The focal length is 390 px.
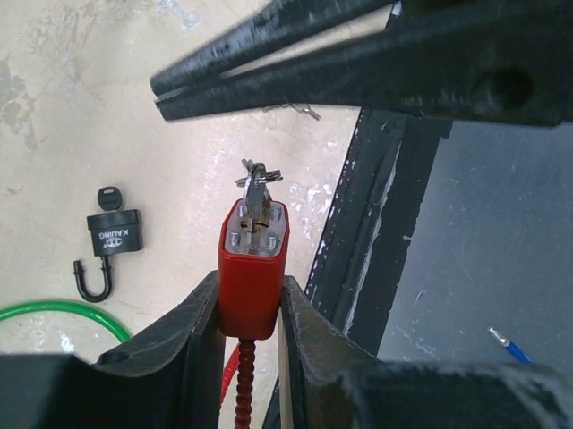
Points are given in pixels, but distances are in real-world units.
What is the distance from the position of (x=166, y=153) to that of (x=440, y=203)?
358mm

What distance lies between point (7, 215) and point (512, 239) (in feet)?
2.085

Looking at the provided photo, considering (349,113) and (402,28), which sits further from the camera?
(349,113)

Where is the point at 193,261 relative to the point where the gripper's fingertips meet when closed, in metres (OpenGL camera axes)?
(-0.100, -0.031, -0.315)

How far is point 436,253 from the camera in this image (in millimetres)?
505

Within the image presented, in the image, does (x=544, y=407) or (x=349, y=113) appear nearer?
(x=544, y=407)

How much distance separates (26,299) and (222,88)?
0.463 meters

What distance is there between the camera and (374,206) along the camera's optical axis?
0.500m

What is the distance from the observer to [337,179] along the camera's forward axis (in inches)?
19.71

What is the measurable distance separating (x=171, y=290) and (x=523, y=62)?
444 millimetres

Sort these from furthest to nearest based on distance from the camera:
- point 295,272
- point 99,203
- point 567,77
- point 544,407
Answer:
point 295,272, point 99,203, point 567,77, point 544,407

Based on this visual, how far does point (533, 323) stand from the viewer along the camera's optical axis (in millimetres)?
516

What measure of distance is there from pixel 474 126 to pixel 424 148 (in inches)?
3.20

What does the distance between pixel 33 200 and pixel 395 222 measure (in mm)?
442

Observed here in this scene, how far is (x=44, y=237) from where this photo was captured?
438 millimetres

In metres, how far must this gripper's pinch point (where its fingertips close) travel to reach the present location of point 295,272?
0.337

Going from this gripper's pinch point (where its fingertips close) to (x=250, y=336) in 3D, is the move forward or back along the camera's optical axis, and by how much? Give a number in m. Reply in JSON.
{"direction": "back", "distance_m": 0.037}

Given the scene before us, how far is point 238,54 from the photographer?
0.280 ft

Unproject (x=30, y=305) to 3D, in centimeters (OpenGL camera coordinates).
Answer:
(-29.0, -10.3, -42.2)

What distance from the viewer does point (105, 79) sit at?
0.465 meters

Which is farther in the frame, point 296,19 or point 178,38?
point 178,38

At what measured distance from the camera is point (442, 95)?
0.075 meters

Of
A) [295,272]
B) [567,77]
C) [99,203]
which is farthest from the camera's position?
[295,272]

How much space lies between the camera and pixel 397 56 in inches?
2.87

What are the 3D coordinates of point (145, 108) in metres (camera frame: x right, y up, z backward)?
(-0.175, 0.131, -0.470)

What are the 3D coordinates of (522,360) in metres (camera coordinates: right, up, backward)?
(0.307, -0.191, -0.505)

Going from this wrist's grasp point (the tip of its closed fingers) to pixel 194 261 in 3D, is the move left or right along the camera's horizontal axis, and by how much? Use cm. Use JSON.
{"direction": "left", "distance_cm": 9.9}
